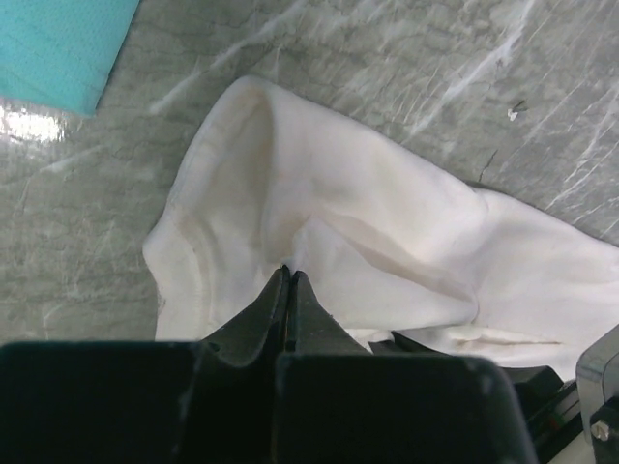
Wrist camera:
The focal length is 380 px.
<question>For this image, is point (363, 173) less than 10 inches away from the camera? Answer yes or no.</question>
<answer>yes</answer>
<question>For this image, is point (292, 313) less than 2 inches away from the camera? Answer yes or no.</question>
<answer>no</answer>
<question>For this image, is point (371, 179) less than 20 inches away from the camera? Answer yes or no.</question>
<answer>yes</answer>
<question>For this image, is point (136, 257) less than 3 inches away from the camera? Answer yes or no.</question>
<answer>no</answer>
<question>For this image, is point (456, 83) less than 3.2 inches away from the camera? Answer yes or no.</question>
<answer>no</answer>
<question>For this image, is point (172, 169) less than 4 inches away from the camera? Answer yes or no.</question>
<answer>no</answer>
